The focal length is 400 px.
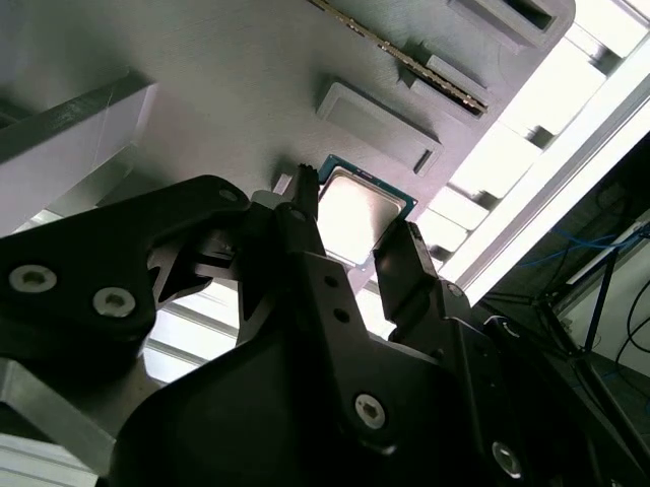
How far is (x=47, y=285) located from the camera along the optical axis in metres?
0.063

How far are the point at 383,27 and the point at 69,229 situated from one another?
0.144m

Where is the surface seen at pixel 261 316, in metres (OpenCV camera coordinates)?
(-0.015, 0.018, 0.097)

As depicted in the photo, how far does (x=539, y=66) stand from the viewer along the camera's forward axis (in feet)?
0.585

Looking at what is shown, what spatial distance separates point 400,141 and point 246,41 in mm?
80

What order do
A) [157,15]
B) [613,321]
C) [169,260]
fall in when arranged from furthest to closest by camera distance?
[613,321]
[157,15]
[169,260]

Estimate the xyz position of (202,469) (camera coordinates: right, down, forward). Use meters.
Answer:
(-0.016, 0.030, 0.051)

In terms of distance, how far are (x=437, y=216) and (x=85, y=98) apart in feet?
0.563

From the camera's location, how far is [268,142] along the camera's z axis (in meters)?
0.193

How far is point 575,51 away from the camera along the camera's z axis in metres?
0.175

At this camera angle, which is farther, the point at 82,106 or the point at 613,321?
the point at 613,321

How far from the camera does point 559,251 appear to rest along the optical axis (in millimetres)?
1228

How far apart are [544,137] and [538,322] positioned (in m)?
1.214

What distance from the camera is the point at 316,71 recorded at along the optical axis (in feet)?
0.574

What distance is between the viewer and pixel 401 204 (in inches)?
5.84

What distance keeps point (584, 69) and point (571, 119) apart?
22 millimetres

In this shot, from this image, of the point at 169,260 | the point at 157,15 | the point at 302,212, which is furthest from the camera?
the point at 157,15

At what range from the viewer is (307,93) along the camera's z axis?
180 millimetres

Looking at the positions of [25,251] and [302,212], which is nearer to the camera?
[25,251]

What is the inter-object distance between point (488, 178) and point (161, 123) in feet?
0.540

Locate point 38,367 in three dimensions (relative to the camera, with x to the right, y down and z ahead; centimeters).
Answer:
(-4.3, 1.9, 6.0)

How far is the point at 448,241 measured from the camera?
0.754 ft

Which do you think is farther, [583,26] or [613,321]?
[613,321]
